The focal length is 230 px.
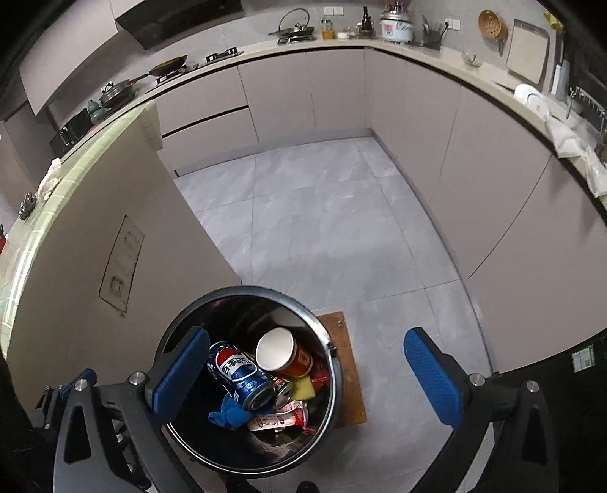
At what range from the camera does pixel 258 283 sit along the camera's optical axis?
1051 mm

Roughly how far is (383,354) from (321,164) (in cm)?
121.2

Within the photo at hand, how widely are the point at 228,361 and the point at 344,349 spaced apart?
24.2cm

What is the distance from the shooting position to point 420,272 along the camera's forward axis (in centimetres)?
97.5

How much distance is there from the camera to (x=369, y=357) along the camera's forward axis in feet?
2.685

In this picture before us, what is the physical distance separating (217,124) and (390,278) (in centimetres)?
149.5

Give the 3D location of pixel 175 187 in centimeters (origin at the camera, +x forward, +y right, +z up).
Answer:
(58.1, -38.2, 21.4)

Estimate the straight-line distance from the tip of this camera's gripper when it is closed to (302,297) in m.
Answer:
0.868

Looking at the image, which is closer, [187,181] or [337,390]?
[337,390]

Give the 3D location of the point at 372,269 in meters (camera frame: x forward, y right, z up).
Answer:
(1.017, 0.298, -0.039)

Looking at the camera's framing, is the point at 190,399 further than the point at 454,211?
No

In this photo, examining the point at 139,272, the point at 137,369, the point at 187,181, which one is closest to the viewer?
the point at 137,369

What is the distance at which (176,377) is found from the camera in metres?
0.071

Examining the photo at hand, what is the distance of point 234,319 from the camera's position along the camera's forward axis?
12.75 inches

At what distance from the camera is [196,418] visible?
0.833ft

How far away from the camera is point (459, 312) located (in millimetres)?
846

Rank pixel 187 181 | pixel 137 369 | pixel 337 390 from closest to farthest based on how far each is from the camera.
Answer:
1. pixel 337 390
2. pixel 137 369
3. pixel 187 181

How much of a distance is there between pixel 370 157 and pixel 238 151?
98.7cm

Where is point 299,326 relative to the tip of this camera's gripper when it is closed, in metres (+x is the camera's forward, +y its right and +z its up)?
(0.165, -0.010, -0.048)

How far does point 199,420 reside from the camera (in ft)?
0.838

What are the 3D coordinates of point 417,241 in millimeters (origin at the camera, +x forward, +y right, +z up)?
(1065, 554, 96)

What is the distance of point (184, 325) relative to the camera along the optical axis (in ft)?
0.908

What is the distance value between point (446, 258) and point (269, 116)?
1424mm

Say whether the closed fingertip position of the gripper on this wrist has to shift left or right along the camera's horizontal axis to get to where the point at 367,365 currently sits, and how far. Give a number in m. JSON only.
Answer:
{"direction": "right", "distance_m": 0.233}

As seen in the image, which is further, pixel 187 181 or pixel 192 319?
pixel 187 181

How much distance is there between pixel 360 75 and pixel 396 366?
5.519 feet

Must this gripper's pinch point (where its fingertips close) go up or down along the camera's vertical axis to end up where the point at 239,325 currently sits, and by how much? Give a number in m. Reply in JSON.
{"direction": "down", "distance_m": 0.064}
